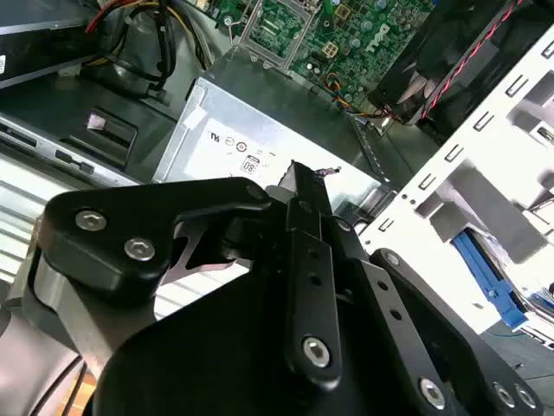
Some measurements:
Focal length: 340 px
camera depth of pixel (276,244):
10.6 centimetres
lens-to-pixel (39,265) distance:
7.6 centimetres
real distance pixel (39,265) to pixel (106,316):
2.3 centimetres
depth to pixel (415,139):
24.8 centimetres
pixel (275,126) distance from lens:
20.5 centimetres
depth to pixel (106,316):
6.7 centimetres
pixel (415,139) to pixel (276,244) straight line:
18.4 centimetres
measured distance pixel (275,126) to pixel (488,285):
26.0 centimetres
